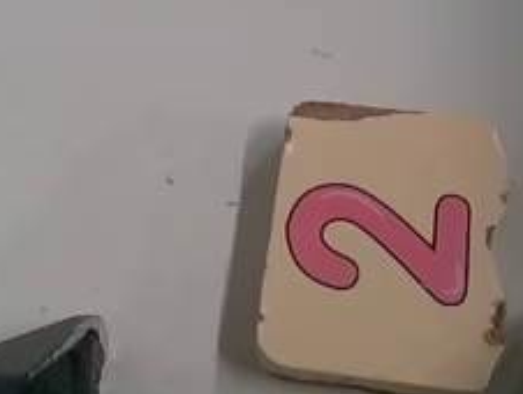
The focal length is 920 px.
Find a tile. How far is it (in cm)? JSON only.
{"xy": [382, 297], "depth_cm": 10.4}
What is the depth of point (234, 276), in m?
0.109
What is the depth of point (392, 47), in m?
0.124
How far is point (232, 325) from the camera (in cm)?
10.6
